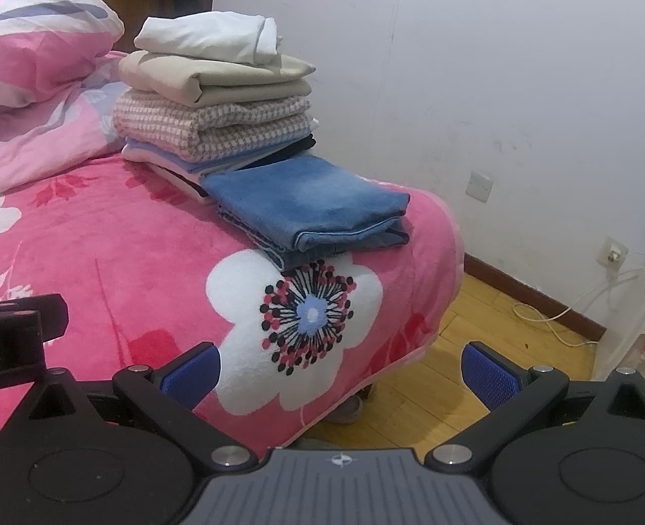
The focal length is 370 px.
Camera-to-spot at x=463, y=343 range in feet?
3.5
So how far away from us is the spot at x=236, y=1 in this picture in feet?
5.3
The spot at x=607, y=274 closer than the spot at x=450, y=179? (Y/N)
Y
